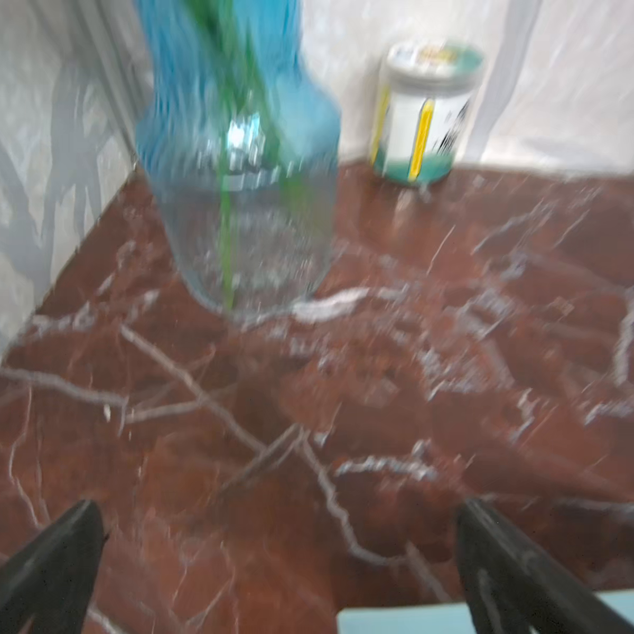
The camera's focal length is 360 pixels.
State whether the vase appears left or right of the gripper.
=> left
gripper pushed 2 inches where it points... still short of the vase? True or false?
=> true
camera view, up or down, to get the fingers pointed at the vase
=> up
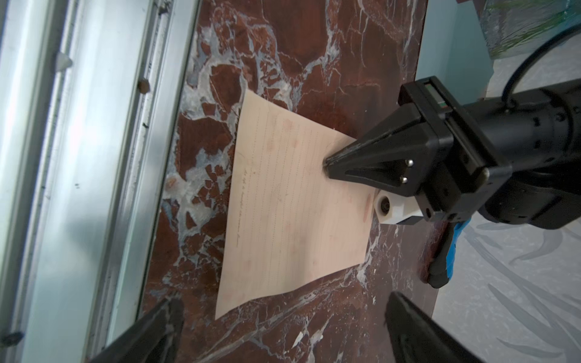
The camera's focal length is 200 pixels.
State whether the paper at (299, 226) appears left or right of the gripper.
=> right
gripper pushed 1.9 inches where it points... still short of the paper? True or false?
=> true
